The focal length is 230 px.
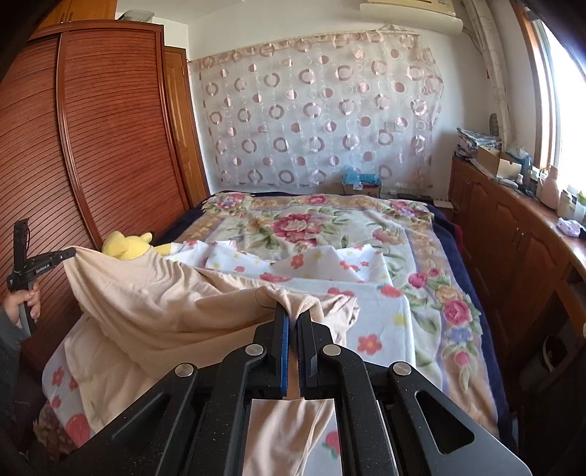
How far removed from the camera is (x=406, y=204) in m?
1.271

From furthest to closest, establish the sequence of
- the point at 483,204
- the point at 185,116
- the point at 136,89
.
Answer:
the point at 185,116
the point at 483,204
the point at 136,89

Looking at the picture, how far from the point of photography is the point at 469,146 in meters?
1.172

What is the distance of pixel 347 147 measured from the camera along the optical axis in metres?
1.774

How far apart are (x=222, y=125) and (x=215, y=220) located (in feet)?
3.894

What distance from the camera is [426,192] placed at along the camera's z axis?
176.6 cm

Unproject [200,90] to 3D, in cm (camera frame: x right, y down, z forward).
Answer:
(-89.4, -154.7, 168.4)

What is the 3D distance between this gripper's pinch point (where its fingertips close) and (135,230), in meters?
1.162

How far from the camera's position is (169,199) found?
1.190 meters

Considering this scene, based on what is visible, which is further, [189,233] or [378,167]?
[378,167]

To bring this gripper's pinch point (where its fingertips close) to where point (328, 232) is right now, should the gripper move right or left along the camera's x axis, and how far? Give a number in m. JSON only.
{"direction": "right", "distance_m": 0.183}

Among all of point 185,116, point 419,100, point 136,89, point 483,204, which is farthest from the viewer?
point 185,116

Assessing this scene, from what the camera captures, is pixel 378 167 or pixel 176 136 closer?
pixel 176 136

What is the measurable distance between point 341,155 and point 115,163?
5.579 feet

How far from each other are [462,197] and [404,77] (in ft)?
3.515

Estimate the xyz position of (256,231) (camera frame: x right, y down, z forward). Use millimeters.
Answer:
(-190, -96, 1215)

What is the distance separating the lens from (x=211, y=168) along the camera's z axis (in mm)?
2192

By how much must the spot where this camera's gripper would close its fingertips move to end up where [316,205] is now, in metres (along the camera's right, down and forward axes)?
(0.151, -0.304, 1.240)

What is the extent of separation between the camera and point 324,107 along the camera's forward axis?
1.609 meters

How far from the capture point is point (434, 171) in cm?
164.1

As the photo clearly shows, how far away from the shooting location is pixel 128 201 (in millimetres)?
893

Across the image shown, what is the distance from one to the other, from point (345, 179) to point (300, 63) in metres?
1.093

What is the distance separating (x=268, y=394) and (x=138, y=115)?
4.365ft

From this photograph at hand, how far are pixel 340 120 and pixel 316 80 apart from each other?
0.411m

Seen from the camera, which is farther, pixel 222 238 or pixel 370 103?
pixel 370 103

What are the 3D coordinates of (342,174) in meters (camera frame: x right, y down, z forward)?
(0.456, -0.668, 1.927)
